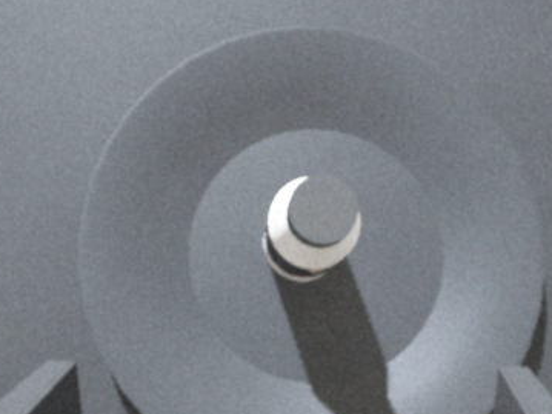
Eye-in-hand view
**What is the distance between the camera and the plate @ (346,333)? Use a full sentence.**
The z-distance from the camera to the plate @ (346,333) is 35.0 centimetres.

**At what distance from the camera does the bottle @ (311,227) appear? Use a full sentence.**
The estimated depth of the bottle @ (311,227) from the camera is 27.1 centimetres.

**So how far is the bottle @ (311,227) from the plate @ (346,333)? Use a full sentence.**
The actual distance between the bottle @ (311,227) and the plate @ (346,333) is close to 10.3 centimetres.

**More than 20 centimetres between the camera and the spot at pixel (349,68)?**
Yes.

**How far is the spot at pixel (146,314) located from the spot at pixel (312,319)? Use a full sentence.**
The 3D distance between the spot at pixel (146,314) and the spot at pixel (312,319) comes to 8.8 centimetres.

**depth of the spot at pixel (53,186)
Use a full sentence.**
The spot at pixel (53,186) is at a depth of 36.2 centimetres.

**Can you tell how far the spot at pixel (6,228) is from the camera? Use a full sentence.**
The distance between the lens and the spot at pixel (6,228) is 35.5 centimetres.

